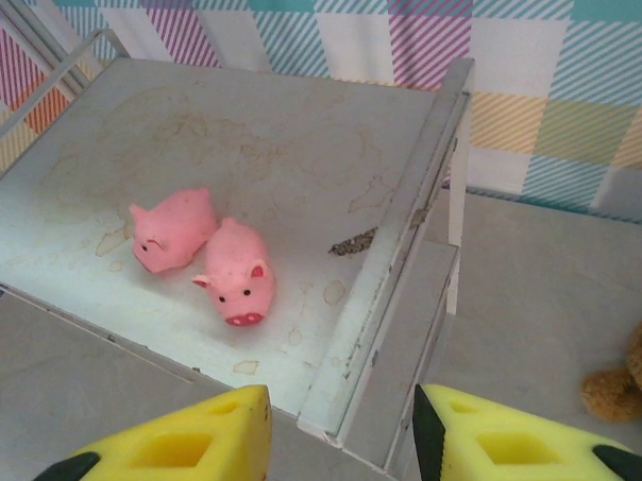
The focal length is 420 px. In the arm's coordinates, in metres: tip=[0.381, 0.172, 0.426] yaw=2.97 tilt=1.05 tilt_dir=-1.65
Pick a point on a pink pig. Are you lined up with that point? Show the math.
Pink pig: at (239, 279)
Spot straight below the gripper: (373, 453)
Offset right in the image ≈ -0.051 m
Offset up in the image ≈ 0.065 m
Image right, in the arm's axes = (cos(yaw), sin(yaw)) = (cos(2.97), sin(2.97)) = (-0.985, 0.171)
Image up, in the arm's axes = (-sin(yaw), cos(yaw)) = (-0.171, -0.985)
Move = offset right × image right + offset up × image up = -0.051 × (-0.985, 0.171) + 0.065 × (-0.171, -0.985) = (0.039, -0.073) m
Goal = tip + move = (0.381, 0.172) + (0.039, -0.073) = (0.420, 0.099) m
Distance to move = √(0.039² + (-0.073)²) = 0.083 m
Lined up (within 0.02 m)? 0.083 ≥ 0.02, so no
